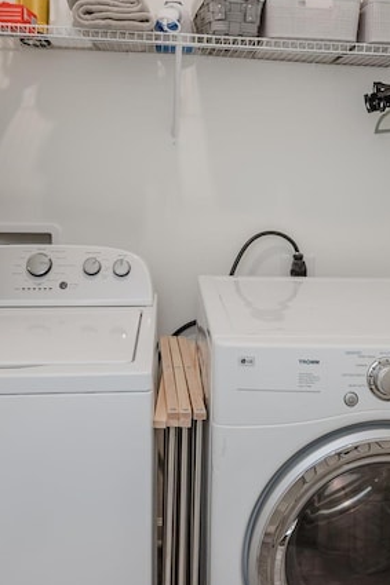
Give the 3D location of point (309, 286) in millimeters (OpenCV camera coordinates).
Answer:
(352, -31, 1777)

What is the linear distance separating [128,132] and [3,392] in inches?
40.7

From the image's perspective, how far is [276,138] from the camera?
1939 millimetres

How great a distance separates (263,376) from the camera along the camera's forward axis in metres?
1.22

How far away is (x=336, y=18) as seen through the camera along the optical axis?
1.55m

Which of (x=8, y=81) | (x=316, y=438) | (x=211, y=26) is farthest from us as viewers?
(x=8, y=81)

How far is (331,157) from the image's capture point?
1.97m

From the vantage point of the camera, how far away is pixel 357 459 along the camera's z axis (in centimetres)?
124

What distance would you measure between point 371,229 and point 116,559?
134cm

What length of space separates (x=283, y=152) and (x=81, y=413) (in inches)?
46.3

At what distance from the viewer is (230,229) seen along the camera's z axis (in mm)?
1989

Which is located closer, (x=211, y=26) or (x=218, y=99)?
(x=211, y=26)

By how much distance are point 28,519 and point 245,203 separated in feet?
3.85

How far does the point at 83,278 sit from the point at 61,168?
1.37ft

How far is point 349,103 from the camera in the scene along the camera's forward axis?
194 centimetres

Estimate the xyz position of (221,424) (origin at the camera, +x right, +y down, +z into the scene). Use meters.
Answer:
(0.05, 0.25, 1.23)

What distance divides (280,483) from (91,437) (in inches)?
15.4

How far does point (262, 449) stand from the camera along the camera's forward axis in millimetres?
1235

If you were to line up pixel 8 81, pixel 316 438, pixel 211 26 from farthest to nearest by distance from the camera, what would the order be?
1. pixel 8 81
2. pixel 211 26
3. pixel 316 438

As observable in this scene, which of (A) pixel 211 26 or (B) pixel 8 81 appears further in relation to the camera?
(B) pixel 8 81

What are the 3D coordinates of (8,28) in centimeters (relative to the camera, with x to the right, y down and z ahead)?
(-52, -75, 152)

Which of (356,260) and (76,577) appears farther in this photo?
(356,260)

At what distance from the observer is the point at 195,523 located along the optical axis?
144 cm
